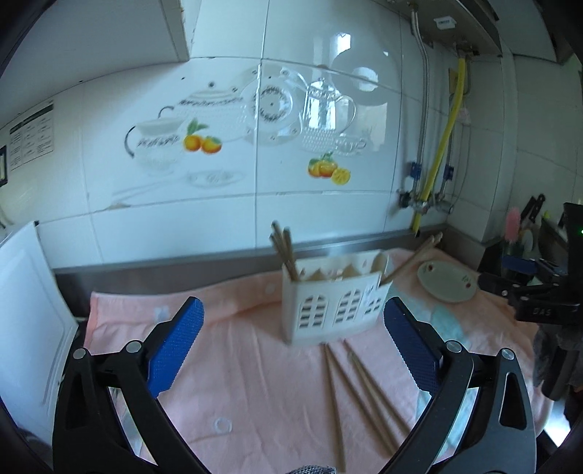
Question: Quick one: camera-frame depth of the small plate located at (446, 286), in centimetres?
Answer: 50.2

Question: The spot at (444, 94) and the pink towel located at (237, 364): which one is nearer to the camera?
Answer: pink towel located at (237, 364)

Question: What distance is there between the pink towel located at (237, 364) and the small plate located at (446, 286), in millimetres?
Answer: 548

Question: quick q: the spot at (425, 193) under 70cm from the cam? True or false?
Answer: True

